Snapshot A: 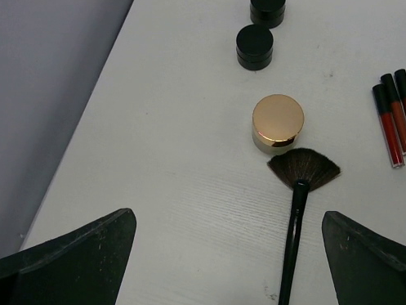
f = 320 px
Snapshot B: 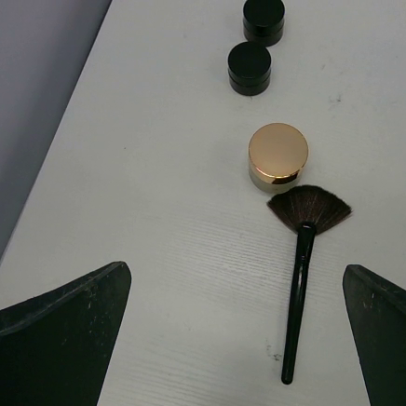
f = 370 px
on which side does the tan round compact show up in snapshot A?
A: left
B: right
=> B: right
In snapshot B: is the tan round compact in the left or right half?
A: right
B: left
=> A: right
